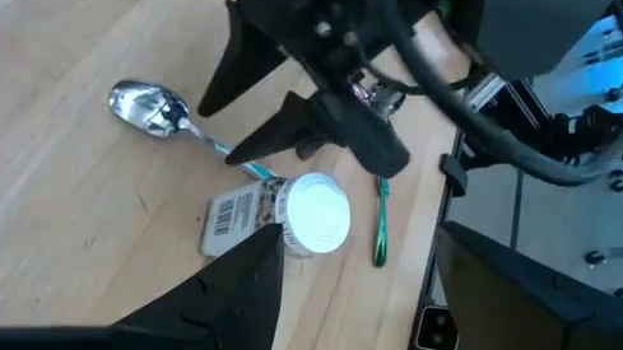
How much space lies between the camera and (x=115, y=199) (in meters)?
0.260

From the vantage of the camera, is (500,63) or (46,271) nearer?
(500,63)

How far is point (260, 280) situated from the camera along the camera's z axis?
8.1 centimetres

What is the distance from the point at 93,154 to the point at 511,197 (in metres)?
2.591

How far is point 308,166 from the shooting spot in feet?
1.216

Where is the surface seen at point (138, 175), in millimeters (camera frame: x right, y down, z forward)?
(-114, 0, 273)

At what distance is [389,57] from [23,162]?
0.380 m

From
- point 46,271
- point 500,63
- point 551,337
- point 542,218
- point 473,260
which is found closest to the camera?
point 551,337

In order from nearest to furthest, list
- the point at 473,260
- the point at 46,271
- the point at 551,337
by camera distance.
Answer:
1. the point at 551,337
2. the point at 473,260
3. the point at 46,271

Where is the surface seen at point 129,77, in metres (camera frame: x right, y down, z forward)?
(-0.124, -0.067, 0.281)

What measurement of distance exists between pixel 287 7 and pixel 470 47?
82 millimetres

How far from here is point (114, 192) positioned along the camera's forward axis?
0.261 metres

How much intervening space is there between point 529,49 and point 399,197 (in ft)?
0.920

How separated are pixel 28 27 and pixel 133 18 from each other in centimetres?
6.6

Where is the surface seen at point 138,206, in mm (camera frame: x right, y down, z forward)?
(-112, 20, 269)

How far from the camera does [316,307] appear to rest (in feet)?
1.127

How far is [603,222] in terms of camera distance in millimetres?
3373

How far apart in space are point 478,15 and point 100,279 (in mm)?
244

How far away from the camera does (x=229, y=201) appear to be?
0.884ft

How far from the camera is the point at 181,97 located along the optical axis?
298 millimetres

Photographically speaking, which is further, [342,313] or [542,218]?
[542,218]

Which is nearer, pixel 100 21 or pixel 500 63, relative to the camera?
pixel 500 63

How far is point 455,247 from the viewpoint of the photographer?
0.302 ft
